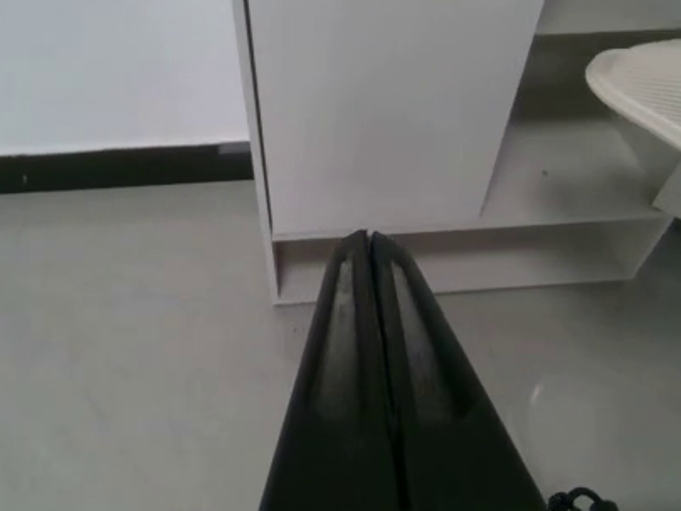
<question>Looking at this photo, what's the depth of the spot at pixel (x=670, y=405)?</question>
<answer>0.722m</answer>
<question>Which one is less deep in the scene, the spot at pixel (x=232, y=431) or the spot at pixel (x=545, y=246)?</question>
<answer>the spot at pixel (x=232, y=431)</answer>
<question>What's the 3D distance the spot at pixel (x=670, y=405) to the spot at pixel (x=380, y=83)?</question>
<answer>0.568m</answer>
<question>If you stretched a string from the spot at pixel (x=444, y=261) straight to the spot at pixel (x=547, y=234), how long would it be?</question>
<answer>0.171m</answer>
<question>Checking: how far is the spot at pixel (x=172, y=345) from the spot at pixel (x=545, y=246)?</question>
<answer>0.571m</answer>
